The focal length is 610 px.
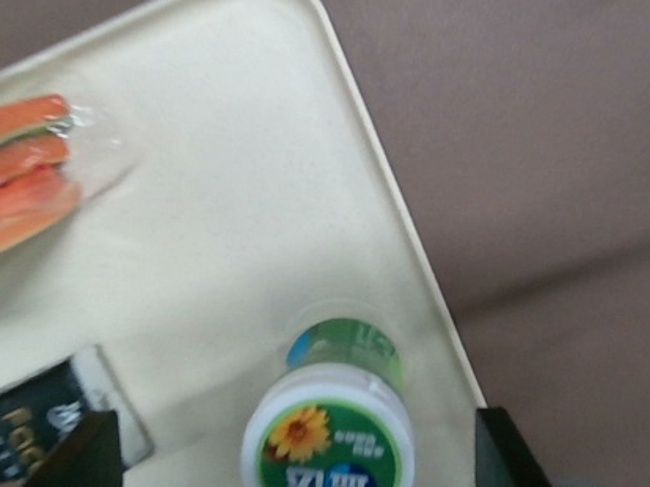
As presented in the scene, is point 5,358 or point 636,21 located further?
point 5,358

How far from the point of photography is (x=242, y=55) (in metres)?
0.255

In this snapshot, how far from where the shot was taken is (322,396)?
0.181 meters

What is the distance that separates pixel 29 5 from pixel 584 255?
0.265 metres

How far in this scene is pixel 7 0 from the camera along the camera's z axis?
10.35 inches

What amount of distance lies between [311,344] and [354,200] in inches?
2.56

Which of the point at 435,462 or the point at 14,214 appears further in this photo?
the point at 435,462

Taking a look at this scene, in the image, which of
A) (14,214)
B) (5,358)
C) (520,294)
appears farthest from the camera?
(5,358)

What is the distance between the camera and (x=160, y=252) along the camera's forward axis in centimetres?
27.1

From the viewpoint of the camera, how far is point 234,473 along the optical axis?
28.3 cm

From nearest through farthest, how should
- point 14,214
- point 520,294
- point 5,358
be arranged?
point 14,214 → point 520,294 → point 5,358

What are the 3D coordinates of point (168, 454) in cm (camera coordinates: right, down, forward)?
(-7.1, 9.7, 28.5)

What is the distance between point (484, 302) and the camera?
0.263 meters

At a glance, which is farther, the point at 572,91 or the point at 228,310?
the point at 228,310

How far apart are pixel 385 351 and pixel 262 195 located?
0.084 meters

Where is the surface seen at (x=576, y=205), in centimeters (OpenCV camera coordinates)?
(10.7, -1.6, 25.3)

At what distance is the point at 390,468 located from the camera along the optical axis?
0.596 feet

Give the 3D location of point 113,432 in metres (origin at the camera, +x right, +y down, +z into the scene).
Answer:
(-0.048, 0.043, 0.141)

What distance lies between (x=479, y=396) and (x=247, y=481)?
0.118m

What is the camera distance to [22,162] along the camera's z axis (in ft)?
0.796

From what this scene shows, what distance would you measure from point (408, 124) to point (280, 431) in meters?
0.137

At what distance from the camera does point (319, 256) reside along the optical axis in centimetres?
26.5

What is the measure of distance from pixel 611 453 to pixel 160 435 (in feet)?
0.663
